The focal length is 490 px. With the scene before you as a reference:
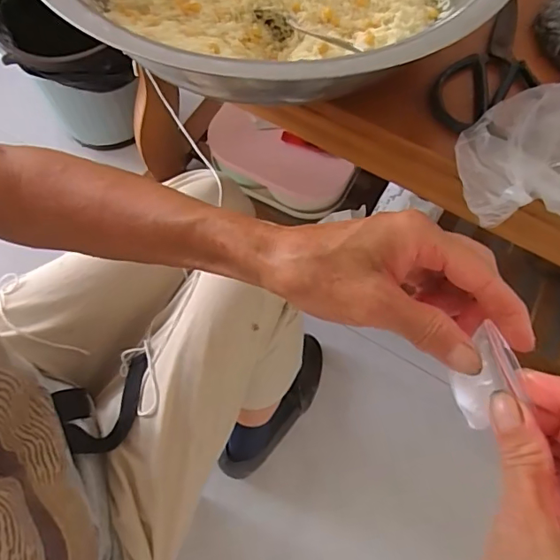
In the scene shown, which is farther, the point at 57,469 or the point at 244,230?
the point at 57,469

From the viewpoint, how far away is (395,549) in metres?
0.730

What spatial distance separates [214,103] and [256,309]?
520 mm

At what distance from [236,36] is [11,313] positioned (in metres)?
0.315

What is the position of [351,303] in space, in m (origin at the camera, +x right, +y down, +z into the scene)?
(0.031, 0.008, 0.222)

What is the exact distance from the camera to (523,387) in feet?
0.723

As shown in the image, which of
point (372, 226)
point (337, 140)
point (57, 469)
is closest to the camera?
point (372, 226)

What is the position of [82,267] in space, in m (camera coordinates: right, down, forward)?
(-0.178, -0.015, 0.439)

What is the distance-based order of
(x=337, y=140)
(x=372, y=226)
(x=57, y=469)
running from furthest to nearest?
(x=337, y=140) → (x=57, y=469) → (x=372, y=226)

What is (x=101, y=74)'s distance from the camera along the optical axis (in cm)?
72.2

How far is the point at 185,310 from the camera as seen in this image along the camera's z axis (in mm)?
440

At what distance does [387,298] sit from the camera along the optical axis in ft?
0.720

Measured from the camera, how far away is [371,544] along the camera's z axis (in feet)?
2.434

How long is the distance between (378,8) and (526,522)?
1.338 ft

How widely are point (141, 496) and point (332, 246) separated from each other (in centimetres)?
28.1

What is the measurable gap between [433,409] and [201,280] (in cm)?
47.8

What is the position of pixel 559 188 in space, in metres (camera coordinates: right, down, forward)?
(0.219, -0.075, 0.388)

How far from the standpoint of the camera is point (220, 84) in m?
0.352

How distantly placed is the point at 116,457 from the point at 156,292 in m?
0.145

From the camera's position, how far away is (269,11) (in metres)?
0.425

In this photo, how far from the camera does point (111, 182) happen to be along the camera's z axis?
0.862ft

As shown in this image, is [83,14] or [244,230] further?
[83,14]
